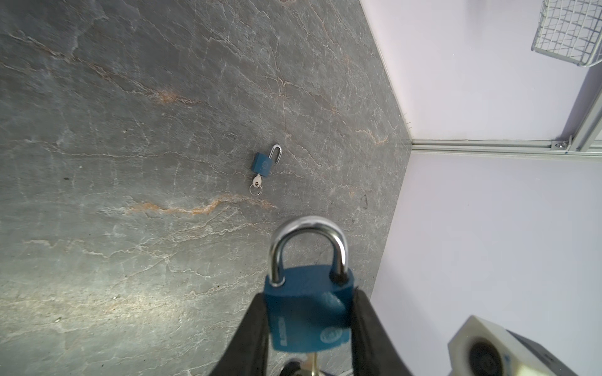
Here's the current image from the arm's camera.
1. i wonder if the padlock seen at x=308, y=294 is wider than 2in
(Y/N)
N
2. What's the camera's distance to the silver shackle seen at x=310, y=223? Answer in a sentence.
It's about 3.0in away.
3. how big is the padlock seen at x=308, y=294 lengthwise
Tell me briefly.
Roughly 2.0in at its longest.
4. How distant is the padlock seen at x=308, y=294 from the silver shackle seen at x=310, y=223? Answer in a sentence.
They're about 1.0in apart.
